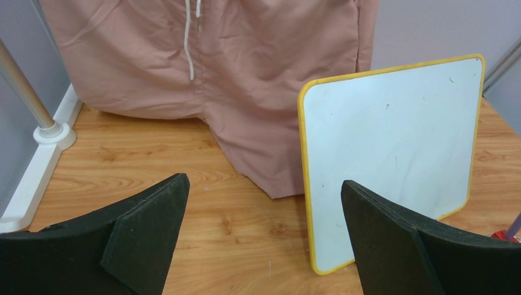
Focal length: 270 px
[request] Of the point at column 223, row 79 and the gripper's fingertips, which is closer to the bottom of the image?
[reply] The gripper's fingertips.
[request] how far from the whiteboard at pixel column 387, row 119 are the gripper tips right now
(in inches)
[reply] Around 11.0 in.
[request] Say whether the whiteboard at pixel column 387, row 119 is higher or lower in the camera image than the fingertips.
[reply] Higher.
